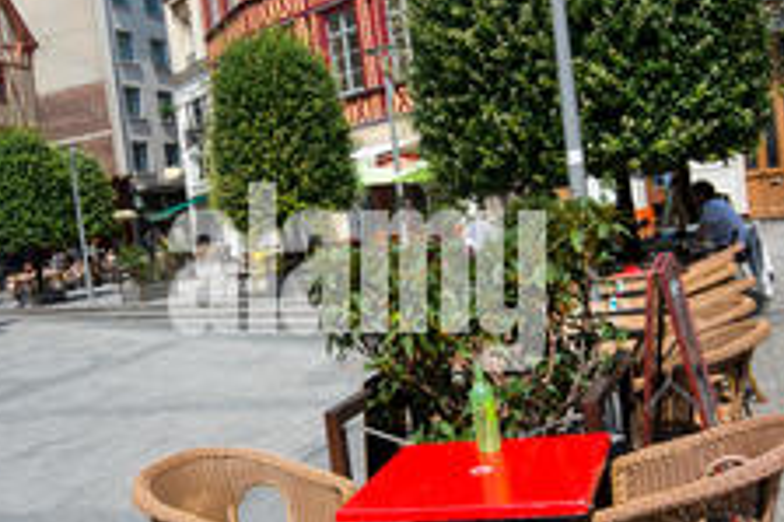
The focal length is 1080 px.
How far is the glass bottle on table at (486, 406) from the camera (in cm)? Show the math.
Edge pixels: (479, 365), (490, 461)
True size ≈ 35.4 cm
Size in pixels = sqrt((490 - 479)^2 + (461 - 365)^2) = 97 px
Depth = focal length * true size / size in pixels = 1080 * 35.4 / 97 = 394.1 cm
